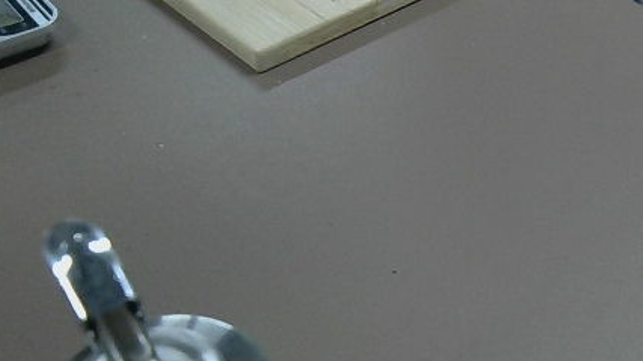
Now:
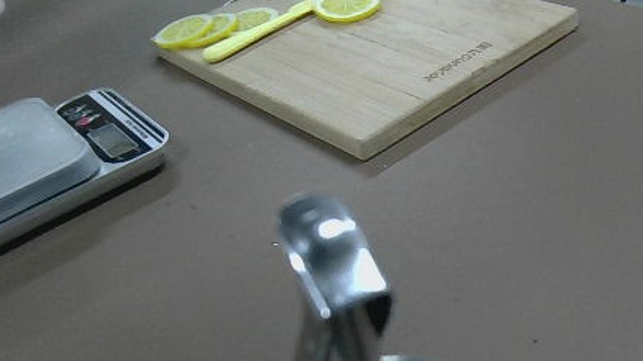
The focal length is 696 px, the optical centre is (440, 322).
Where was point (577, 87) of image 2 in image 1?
[474, 31]
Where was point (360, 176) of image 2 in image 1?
[254, 88]
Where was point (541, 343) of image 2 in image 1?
[399, 275]
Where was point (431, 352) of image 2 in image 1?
[299, 271]
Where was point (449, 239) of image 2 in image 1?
[331, 166]
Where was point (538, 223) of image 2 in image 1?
[415, 161]
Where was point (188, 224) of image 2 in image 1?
[73, 112]
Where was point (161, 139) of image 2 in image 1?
[50, 16]
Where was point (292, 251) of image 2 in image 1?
moved
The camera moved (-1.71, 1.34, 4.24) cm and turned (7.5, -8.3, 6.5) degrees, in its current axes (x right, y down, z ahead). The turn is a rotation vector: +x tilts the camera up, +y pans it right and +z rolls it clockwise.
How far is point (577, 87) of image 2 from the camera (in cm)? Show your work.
In image 1: (474, 31)
Lens distortion: small
Corrected for the turn = (474, 31) rotated by (-7.5, 8.3, -6.5) degrees = (545, 122)
Shift in y = 122 − 87 = 35 px
Pixels from centre = 122 − 322 = -200 px
Depth = (focal length × move down − pixels from centre × move ahead) / shift = (696 × 1.34 − (-200) × 4.24) / 35 = (932.64 − (-848)) / 35 = 1780.64 / 35 = 50.9 cm
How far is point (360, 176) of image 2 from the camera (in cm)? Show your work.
In image 1: (254, 88)
Lens distortion: small
Corrected for the turn = (254, 88) rotated by (-7.5, 8.3, -6.5) degrees = (344, 206)
Shift in y = 206 − 176 = 30 px
Pixels from centre = 206 − 322 = -116 px
Depth = (focal length × move down − pixels from centre × move ahead) / shift = (696 × 1.34 − (-116) × 4.24) / 30 = (932.64 − (-491.84)) / 30 = 1424.48 / 30 = 47.5 cm
